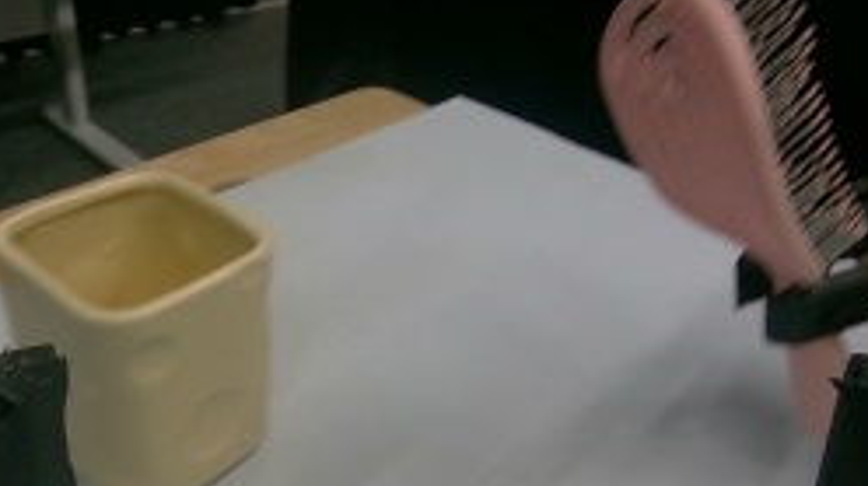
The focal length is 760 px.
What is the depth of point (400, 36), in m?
1.470
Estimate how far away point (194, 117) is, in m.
1.961
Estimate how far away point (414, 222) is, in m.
0.519
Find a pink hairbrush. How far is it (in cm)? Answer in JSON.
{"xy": [712, 96], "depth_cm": 21.9}
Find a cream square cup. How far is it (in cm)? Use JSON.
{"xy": [131, 260], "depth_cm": 32.9}
